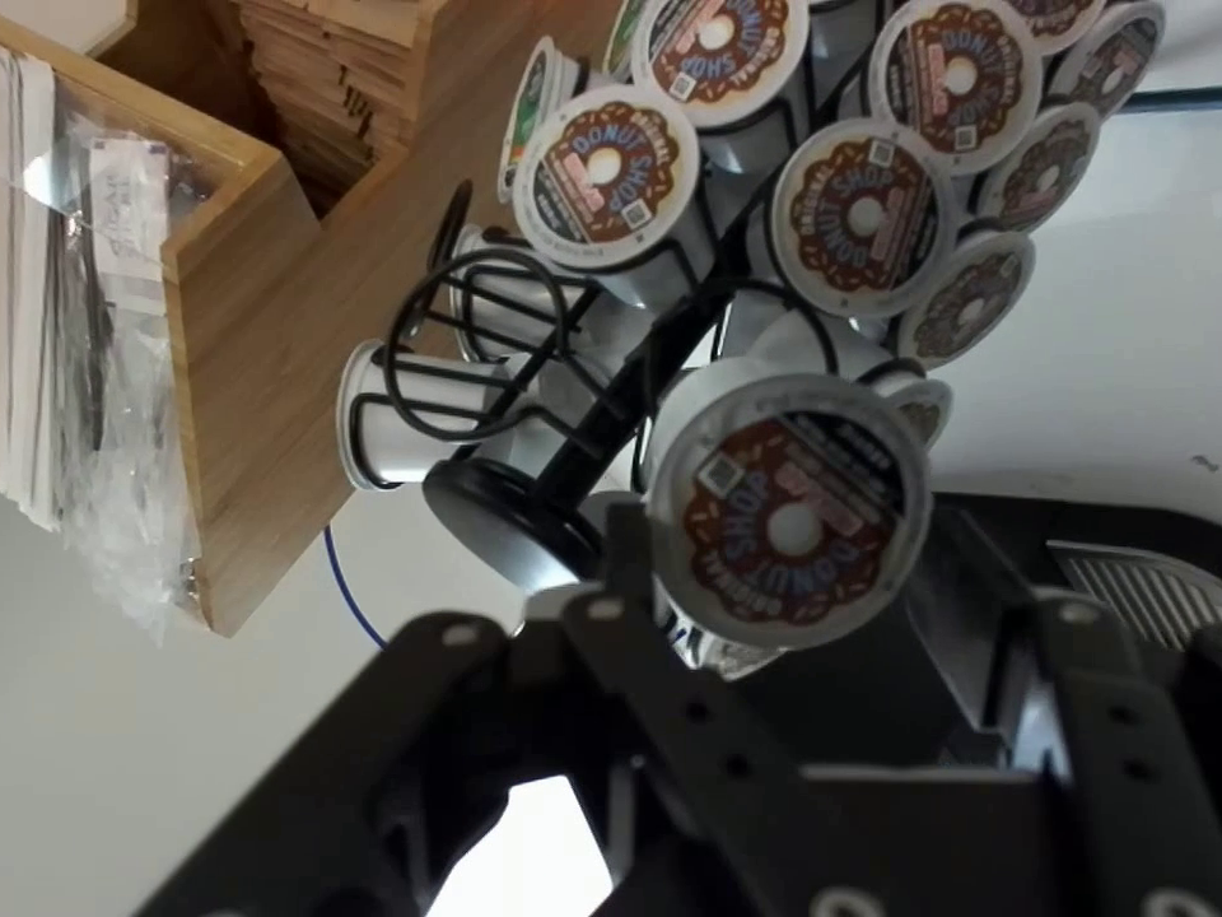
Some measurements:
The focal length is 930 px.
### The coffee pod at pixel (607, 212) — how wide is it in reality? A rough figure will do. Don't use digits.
Five centimetres.

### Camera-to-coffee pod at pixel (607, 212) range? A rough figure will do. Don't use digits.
Twenty-three centimetres.

